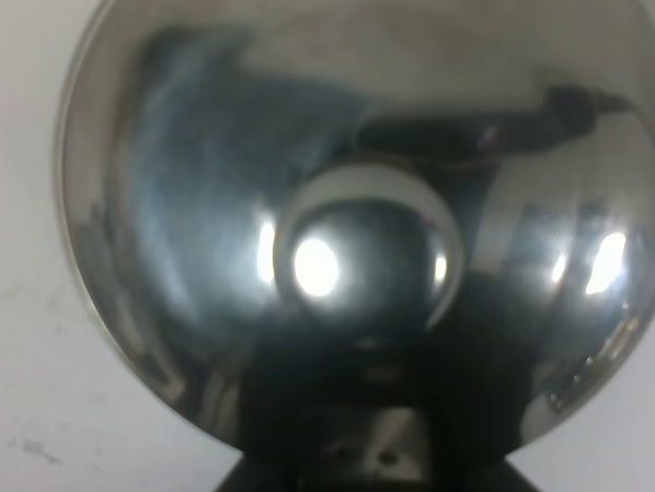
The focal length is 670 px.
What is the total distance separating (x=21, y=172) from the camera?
0.20 m

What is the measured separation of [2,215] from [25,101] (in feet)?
0.11

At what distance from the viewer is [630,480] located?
7.68 inches

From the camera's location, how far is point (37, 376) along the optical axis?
21.0cm

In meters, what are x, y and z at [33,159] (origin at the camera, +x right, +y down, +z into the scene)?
(-0.085, -0.025, 0.195)

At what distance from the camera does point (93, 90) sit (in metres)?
0.18

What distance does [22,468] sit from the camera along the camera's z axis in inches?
8.58

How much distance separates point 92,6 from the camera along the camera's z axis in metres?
0.18

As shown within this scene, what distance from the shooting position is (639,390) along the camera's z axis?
18.8 cm

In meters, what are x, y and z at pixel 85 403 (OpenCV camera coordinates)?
(-0.075, 0.049, 0.210)

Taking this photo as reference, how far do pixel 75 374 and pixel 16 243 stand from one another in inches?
1.71

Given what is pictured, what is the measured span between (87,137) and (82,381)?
3.00 inches

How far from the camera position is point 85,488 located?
217 millimetres

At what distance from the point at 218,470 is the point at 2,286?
0.09 meters

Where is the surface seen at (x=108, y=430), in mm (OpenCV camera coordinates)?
(-68, 58, 211)

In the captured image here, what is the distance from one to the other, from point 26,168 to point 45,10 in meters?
0.04

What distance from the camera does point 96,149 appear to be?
7.20 inches

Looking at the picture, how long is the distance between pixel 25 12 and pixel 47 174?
1.75 inches
